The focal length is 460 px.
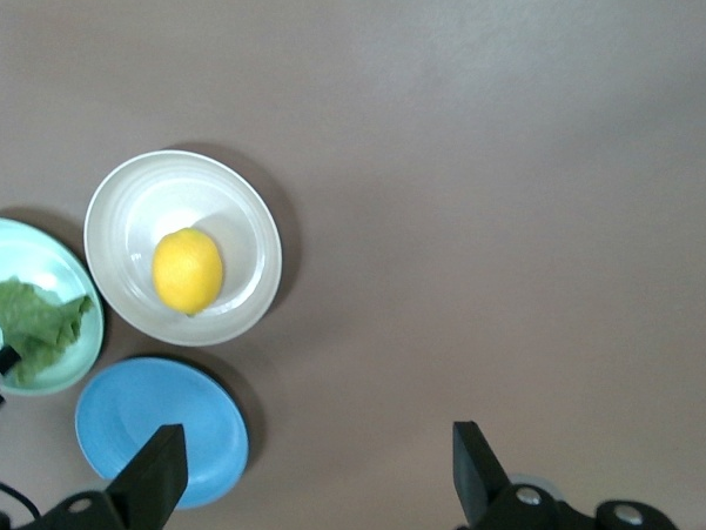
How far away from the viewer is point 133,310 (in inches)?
18.48

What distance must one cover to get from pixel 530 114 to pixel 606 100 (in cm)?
6.6

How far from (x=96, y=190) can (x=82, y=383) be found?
0.239 m

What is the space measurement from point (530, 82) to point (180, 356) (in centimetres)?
44.5

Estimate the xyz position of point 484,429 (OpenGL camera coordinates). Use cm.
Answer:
(14.2, -17.8, -49.1)

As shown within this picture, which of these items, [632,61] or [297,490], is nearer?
[632,61]

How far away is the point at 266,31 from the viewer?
403mm

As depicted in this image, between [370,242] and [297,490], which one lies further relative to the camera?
[297,490]

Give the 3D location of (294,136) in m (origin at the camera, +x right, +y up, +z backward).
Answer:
(-0.055, 0.120, -0.426)

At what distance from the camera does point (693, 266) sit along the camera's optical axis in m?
0.428

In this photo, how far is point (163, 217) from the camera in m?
0.450

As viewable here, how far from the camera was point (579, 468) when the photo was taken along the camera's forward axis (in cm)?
49.5

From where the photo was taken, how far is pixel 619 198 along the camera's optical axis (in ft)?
1.371

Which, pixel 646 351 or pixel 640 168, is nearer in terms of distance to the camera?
pixel 640 168

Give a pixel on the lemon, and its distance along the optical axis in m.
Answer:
(188,272), 0.403 m

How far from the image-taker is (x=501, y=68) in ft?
1.300

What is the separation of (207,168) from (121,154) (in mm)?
95

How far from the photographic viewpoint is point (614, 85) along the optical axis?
393mm
